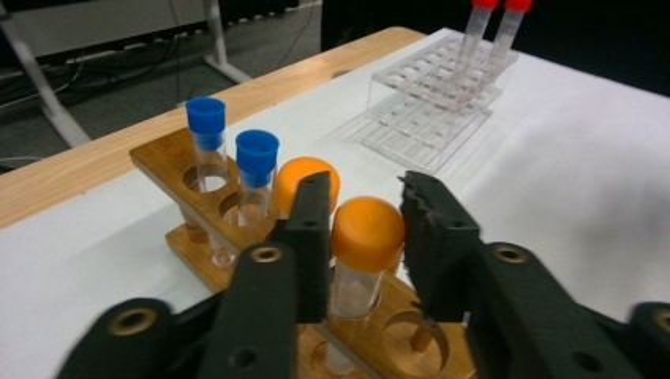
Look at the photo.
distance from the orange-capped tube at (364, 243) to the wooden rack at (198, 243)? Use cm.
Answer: ~16.8 cm
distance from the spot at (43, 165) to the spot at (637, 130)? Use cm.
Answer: ~63.3 cm
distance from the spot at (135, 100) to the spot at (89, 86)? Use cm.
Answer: ~26.8 cm
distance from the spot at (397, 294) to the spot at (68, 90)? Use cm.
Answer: ~195.1 cm
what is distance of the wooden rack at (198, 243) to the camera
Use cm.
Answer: Close to 22.4 cm.
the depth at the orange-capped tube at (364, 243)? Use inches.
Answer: The camera is 3.5 in from the orange-capped tube at (364, 243).
